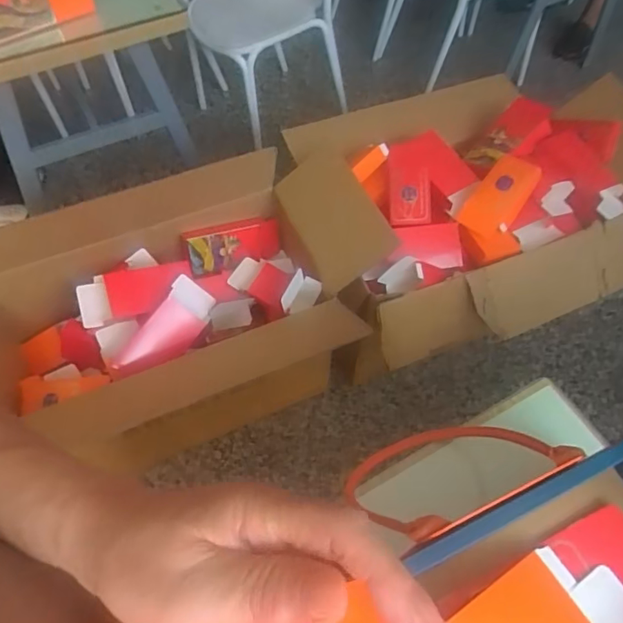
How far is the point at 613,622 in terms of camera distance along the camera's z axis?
47.6cm

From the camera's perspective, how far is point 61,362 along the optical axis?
1236 mm

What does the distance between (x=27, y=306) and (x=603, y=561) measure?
119.2 centimetres

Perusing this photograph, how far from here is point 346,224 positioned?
3.952ft

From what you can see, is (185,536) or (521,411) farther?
(521,411)

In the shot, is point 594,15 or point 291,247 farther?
point 594,15

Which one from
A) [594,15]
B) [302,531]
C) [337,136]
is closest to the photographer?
[302,531]

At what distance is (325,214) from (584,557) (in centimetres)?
91.7

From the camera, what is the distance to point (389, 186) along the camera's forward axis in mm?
1219

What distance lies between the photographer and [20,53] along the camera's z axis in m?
1.174

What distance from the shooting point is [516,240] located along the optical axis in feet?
3.862

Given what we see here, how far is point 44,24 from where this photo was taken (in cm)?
117.4

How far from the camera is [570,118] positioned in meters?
1.289

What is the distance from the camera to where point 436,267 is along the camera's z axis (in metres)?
1.166

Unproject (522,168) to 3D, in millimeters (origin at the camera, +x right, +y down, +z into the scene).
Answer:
(480, -327, 1173)

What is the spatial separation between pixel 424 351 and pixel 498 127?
2.037 feet

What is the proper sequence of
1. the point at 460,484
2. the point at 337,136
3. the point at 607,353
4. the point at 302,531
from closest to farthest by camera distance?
the point at 302,531, the point at 460,484, the point at 337,136, the point at 607,353

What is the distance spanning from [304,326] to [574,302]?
65.4 centimetres

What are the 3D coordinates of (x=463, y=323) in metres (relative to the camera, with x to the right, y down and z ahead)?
(0.346, 0.027, 1.174)

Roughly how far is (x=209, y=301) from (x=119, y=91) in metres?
1.389

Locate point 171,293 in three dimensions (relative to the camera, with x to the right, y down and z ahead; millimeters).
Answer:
(-303, -38, 1117)

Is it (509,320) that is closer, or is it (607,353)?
(509,320)

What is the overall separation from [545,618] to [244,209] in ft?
3.384
